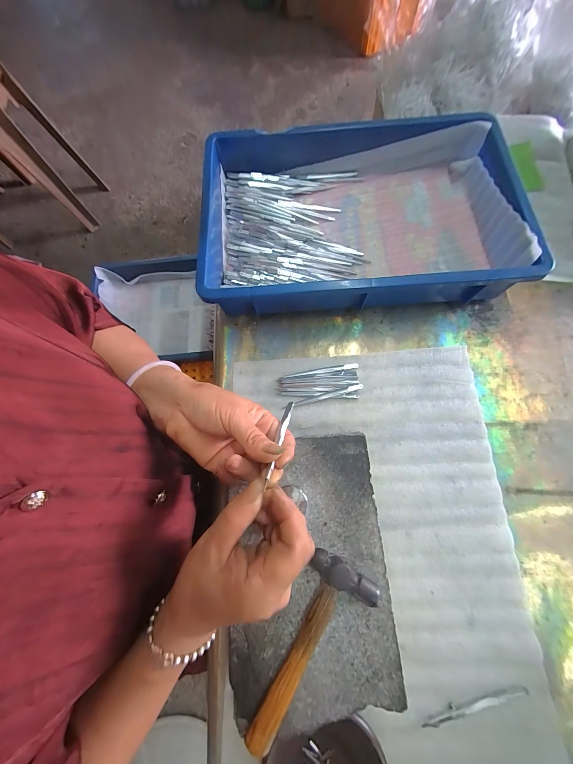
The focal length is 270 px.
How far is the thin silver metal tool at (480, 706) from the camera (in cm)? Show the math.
Edge pixels: (421, 724), (525, 687)
Physical size across the view ≈ 10.6 cm
Apparent size = √((525 − 421)² + (724 − 687)²) = 110 px
Depth = focal length × physical size / apparent size = 270 × 10.6 / 110 = 26.0 cm
